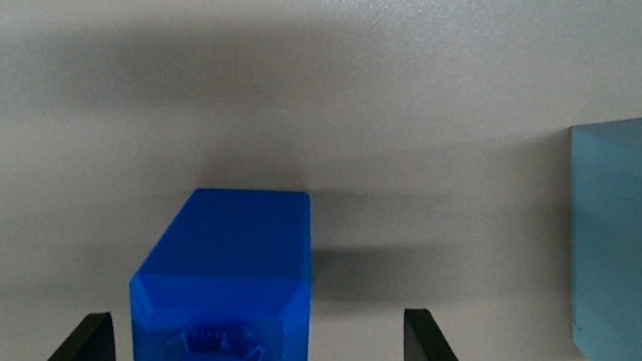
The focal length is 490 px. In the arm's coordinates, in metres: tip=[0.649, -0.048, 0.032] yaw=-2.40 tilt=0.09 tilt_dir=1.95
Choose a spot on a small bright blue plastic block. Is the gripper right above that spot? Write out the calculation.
Small bright blue plastic block: pixel (221, 287)
Spot straight below the gripper: (263, 307)
Offset right in the image ≈ -0.006 m
Offset up in the image ≈ 0.025 m
Image right, in the arm's axes = (cos(yaw), sin(yaw)) = (cos(-2.40), sin(-2.40)) = (-0.737, -0.675)
Image up, in the arm's axes = (-sin(yaw), cos(yaw)) = (0.675, -0.737)
Move = offset right · image right + offset up · image up = -0.006 · (-0.737, -0.675) + 0.025 · (0.675, -0.737) = (0.021, -0.014) m
New position = tip + move = (0.649, -0.048) + (0.021, -0.014) = (0.670, -0.062) m
Distance to move = √(0.021² + (-0.014)²) = 0.025 m
Lined up (within 0.02 m)? 0.025 ≥ 0.02, so no
